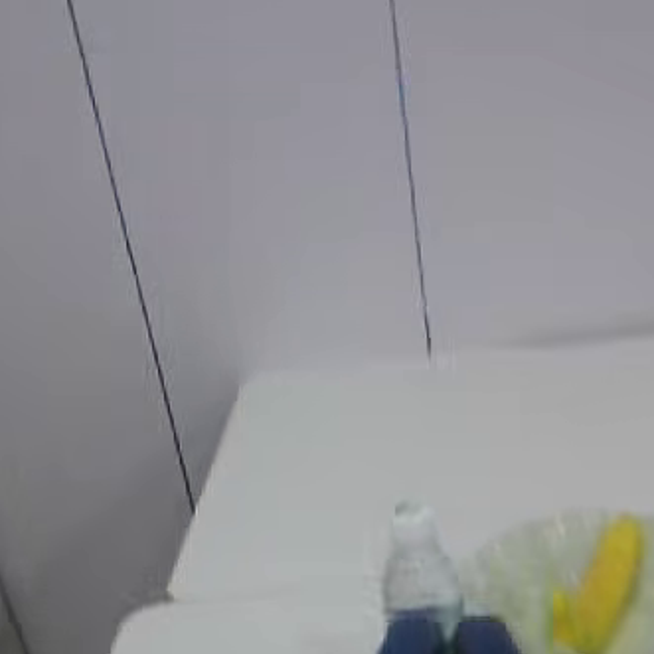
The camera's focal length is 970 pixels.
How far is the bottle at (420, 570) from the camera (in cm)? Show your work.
Actual size ≈ 4.7 cm
Edges: (386, 570), (453, 570)
Size in pixels = 453 − 386 = 67 px
Distance from the camera = focal length × actual size ÷ size in pixels = 970 × 4.7 ÷ 67 = 68.0 cm
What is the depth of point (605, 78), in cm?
129.1
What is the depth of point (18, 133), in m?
1.284
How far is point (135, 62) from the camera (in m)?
1.252
